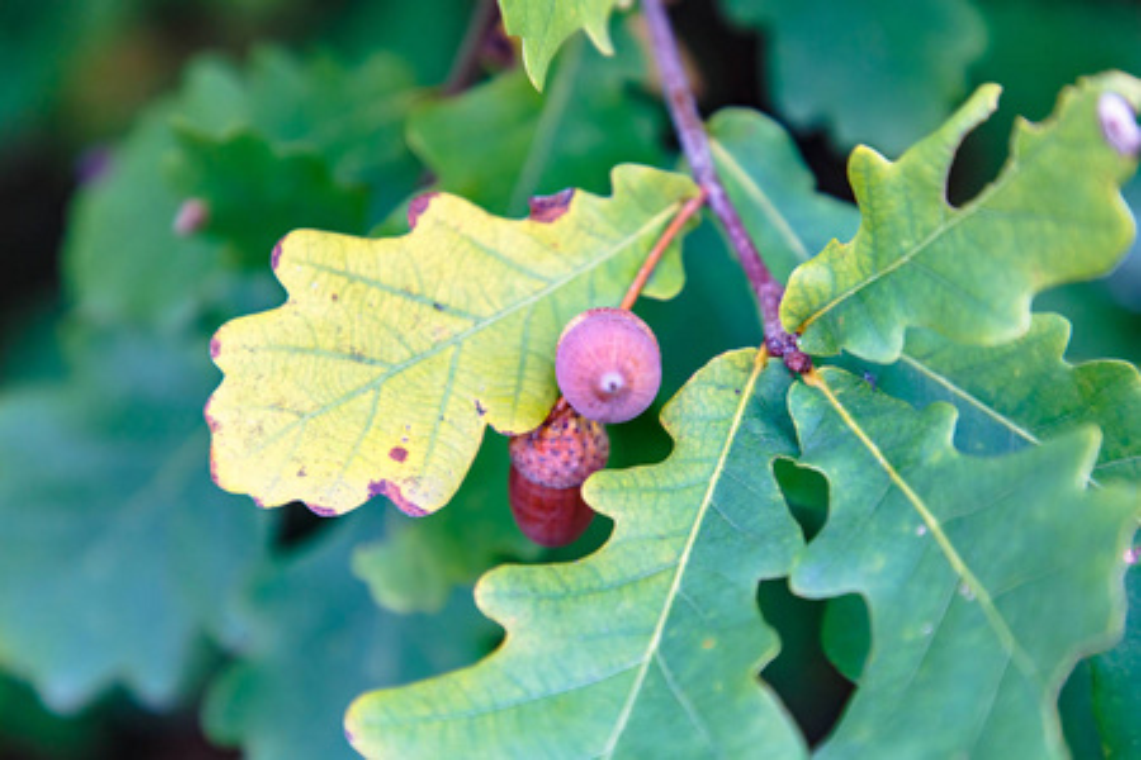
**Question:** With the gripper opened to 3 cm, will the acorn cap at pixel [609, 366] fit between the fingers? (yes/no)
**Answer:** yes

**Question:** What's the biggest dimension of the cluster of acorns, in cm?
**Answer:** 3.4 cm

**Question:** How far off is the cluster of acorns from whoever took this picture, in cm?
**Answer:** 24.2 cm

